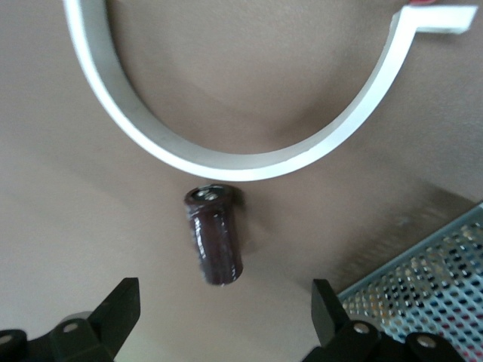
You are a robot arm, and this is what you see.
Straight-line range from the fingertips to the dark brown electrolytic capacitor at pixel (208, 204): 0.053 m.
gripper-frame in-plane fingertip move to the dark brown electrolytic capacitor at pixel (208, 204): Left: 0.011 m; up: 0.049 m.
